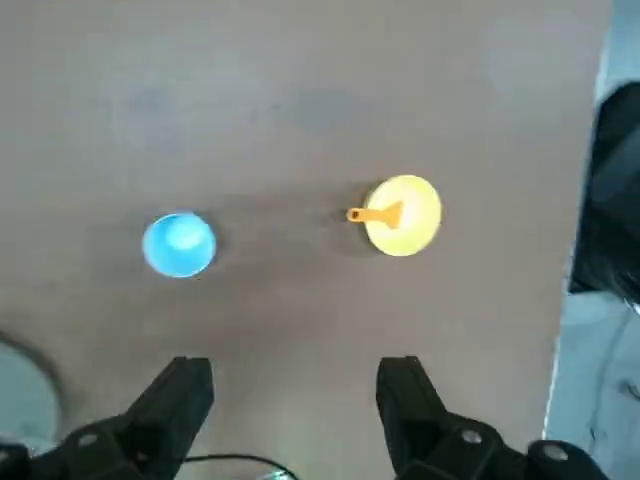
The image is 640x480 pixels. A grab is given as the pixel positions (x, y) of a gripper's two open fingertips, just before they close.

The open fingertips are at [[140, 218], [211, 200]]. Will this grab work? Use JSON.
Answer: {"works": false, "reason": "slips"}

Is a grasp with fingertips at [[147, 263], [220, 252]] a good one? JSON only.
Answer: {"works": true}

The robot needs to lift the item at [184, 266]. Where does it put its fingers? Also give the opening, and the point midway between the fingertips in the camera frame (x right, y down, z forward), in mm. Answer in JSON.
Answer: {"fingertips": [[147, 225], [216, 241]], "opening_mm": 90, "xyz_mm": [-187, -14, 516]}

